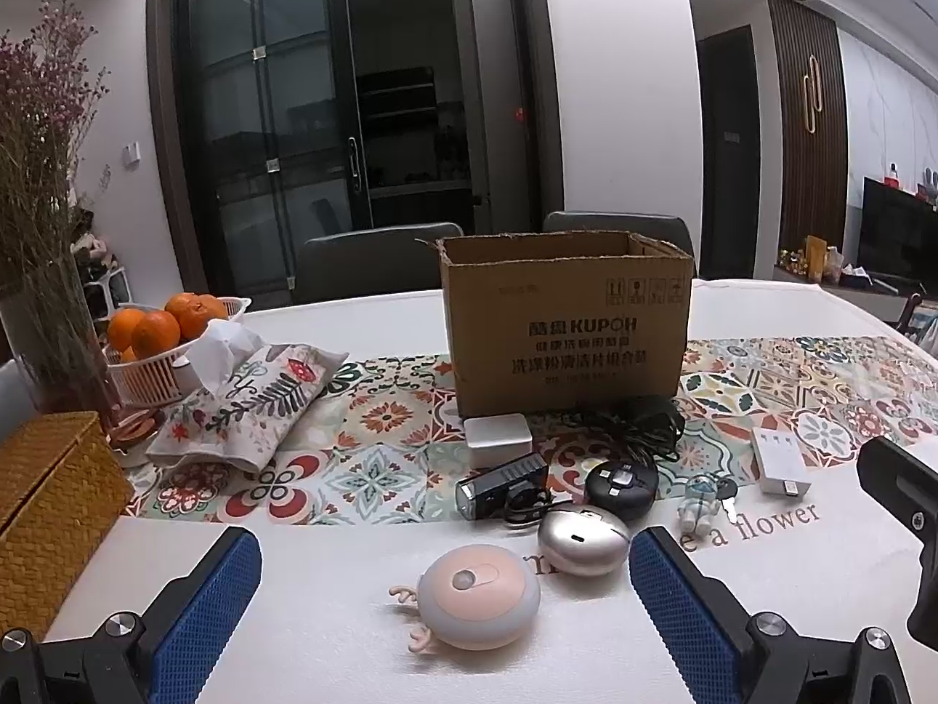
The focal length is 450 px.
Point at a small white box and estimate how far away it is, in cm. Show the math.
Position in the image: (498, 441)
Edge pixels: (466, 446), (531, 434)
Size in the image = sqrt((531 - 466)^2 + (446 - 434)^2) = 66 px
Real size ≈ 5.4 cm
Depth = focal length * real size / size in the image = 450 * 5.4 / 66 = 36.8 cm
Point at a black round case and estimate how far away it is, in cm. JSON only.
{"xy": [621, 482], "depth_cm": 29.6}
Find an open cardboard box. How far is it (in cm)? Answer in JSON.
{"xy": [567, 324], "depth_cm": 37.7}
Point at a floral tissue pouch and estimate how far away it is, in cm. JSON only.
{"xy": [247, 404], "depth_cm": 38.4}
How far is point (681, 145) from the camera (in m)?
1.312
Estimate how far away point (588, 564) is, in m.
0.249
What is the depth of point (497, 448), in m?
0.359
